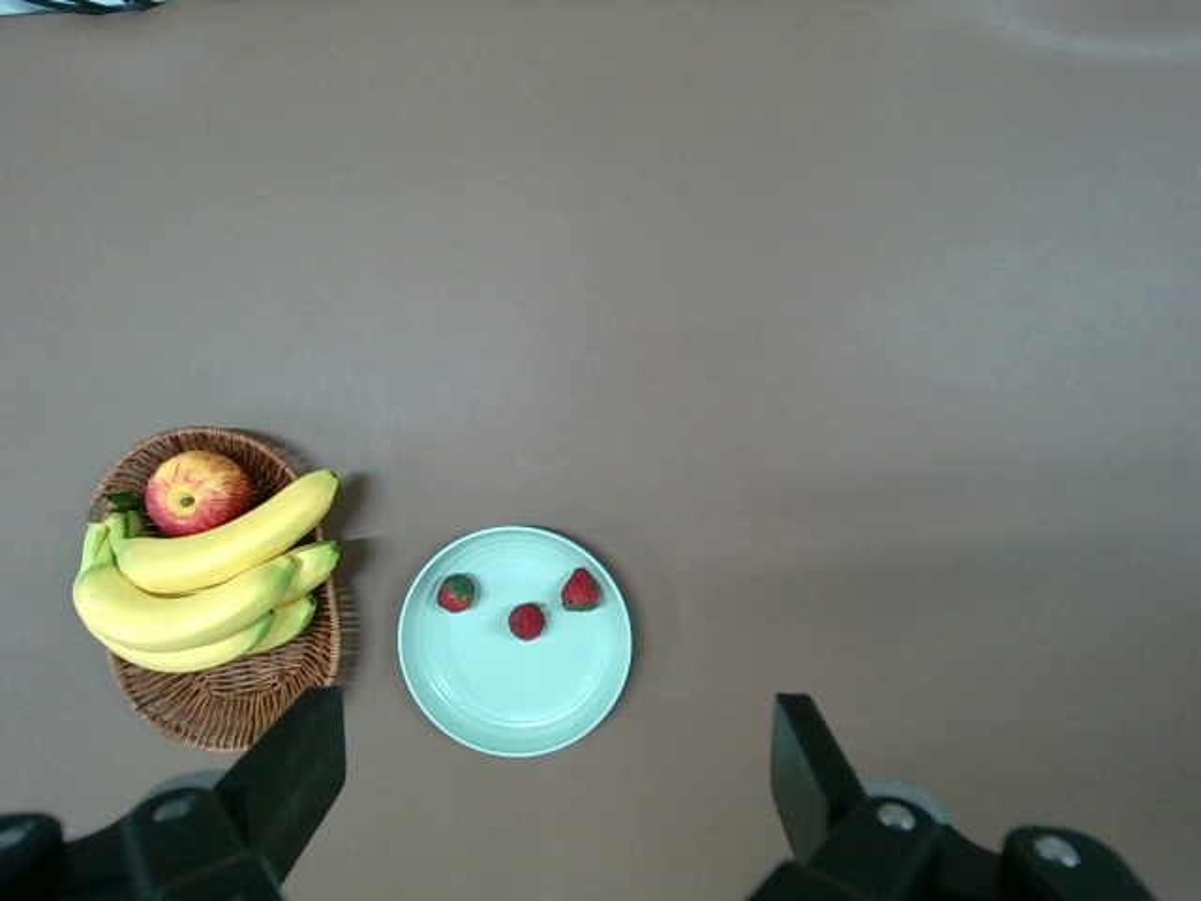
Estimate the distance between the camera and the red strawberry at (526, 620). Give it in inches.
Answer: 24.2 in.
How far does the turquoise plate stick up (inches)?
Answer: 0.6 in.
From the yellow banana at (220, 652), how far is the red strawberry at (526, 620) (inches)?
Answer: 9.4 in.
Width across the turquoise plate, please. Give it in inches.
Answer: 7.8 in.
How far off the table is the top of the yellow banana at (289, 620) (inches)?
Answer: 2.2 in.
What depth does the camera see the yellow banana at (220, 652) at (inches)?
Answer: 22.2 in.
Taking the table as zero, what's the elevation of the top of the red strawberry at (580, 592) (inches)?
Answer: 1.1 in.
